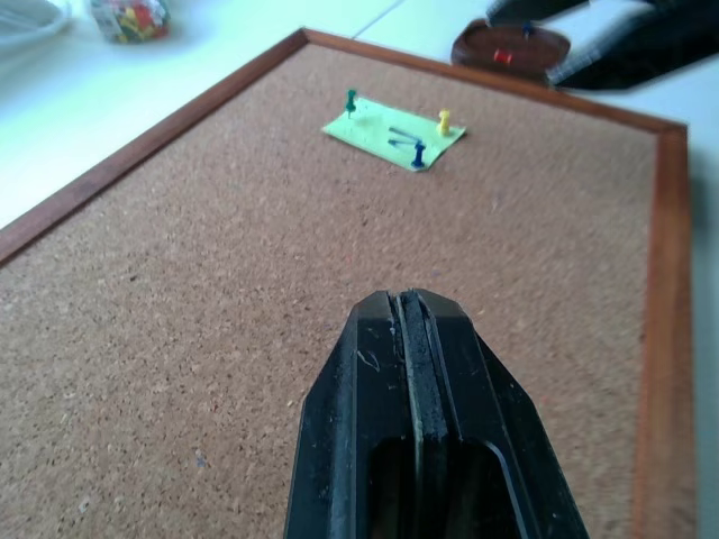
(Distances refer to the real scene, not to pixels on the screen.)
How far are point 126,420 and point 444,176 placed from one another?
0.618ft

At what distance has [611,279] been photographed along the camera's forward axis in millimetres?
198

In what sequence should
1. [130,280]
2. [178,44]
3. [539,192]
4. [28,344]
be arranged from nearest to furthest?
[28,344], [130,280], [539,192], [178,44]

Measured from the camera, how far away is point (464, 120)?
28.3 centimetres

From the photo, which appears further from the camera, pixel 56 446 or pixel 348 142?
pixel 348 142

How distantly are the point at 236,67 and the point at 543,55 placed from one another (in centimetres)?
21.8

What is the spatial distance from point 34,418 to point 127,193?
0.12m

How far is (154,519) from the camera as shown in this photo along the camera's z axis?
5.21 inches

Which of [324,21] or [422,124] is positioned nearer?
[422,124]

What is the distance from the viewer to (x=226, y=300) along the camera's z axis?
18.6cm

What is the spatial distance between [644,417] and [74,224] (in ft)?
0.84

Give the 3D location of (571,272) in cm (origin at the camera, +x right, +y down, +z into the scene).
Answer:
(9.6, 0.0, 20.1)

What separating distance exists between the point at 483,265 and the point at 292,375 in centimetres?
9.9

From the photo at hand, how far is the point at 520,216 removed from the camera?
225mm

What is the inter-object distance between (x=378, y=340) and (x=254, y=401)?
10.2 cm

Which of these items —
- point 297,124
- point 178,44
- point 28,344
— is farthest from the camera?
point 178,44

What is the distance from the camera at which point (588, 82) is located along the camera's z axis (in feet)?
0.54

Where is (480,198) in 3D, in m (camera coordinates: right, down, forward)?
(0.064, -0.039, 0.234)

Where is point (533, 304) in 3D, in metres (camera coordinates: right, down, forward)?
(0.074, 0.014, 0.190)

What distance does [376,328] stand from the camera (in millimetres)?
74

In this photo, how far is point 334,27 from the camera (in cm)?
34.7

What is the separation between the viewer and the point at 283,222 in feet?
0.71

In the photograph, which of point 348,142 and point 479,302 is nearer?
point 479,302
